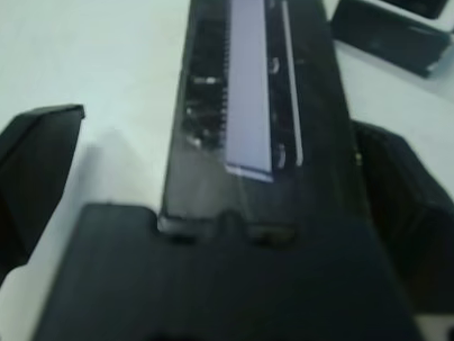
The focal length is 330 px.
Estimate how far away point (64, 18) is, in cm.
16.7
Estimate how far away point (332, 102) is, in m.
0.105
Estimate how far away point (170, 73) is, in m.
0.147
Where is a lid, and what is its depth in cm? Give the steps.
Location: (257, 92)
Opposite edges: (176, 105), (348, 111)
Size in the image = sqrt((348 - 176)^2 + (111 - 105)^2) = 172 px
Real size: about 5.3 cm
Distance = focal length * real size / size in the image = 330 * 5.3 / 172 = 10.2 cm
